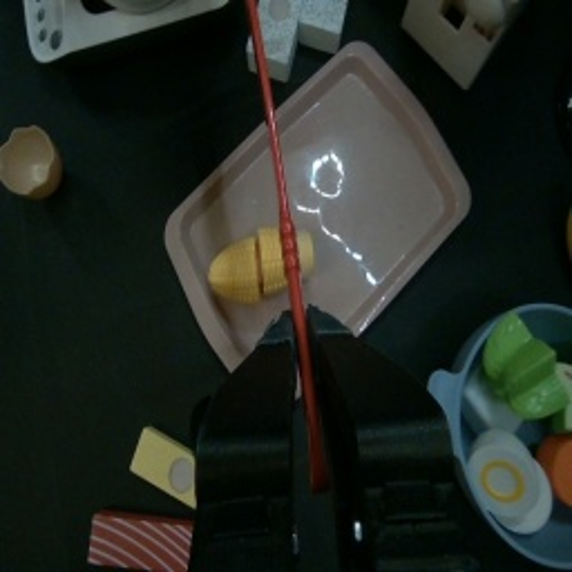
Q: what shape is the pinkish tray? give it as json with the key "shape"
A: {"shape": "rounded rectangle"}
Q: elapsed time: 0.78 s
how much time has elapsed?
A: 0.78 seconds have elapsed.
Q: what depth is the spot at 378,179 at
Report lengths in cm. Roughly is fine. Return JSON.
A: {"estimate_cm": 29}
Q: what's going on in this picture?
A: a black gripper is holding a thin red stick over a tray with a toy corn on it, with other toy food pieces scattered around on a dark surface.
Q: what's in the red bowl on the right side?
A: the bowl on the right is actually blue, and it holds toy food like a green vegetable piece and an egg half.
